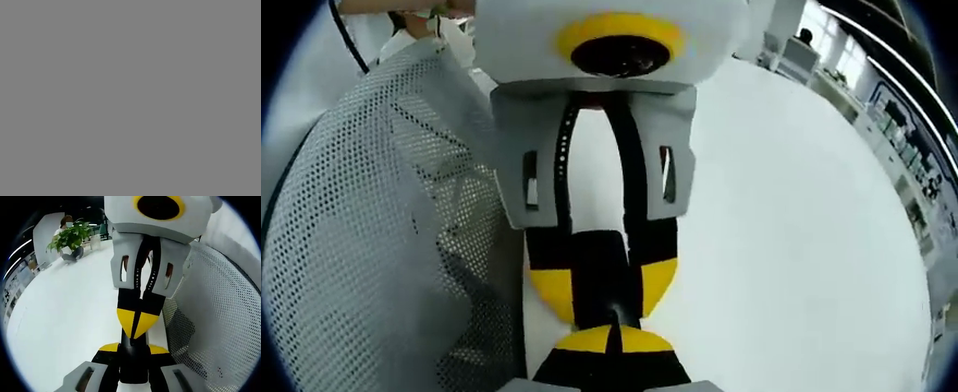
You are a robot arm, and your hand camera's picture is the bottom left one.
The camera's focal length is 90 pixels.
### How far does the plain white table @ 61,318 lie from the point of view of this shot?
The depth is 152 millimeters.

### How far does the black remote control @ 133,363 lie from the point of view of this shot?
The depth is 93 millimeters.

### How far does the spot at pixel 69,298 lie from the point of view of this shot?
The depth is 198 millimeters.

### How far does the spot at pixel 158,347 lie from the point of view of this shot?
The depth is 93 millimeters.

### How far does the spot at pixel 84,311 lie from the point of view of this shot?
The depth is 173 millimeters.

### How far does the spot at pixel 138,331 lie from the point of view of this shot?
The depth is 114 millimeters.

